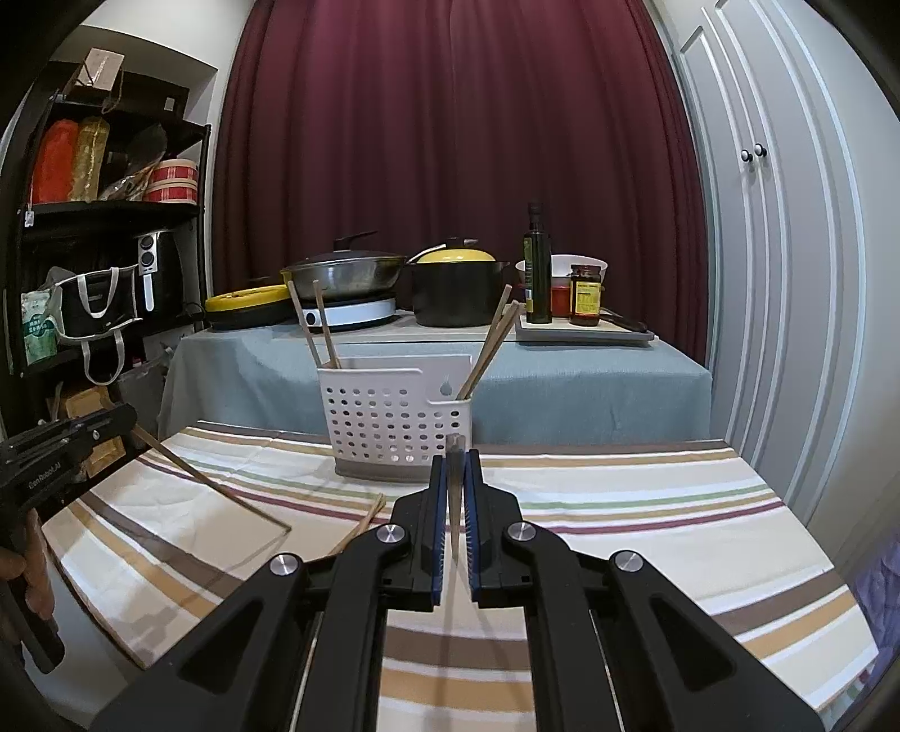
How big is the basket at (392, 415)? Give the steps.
Real span ≈ 16.0 cm
Opposite edges: (394, 356), (397, 481)
Span in the image = √((397 − 394)² + (481 − 356)²) = 125 px
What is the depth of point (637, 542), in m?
0.280
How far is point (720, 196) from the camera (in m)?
0.715
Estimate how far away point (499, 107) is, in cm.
85.5
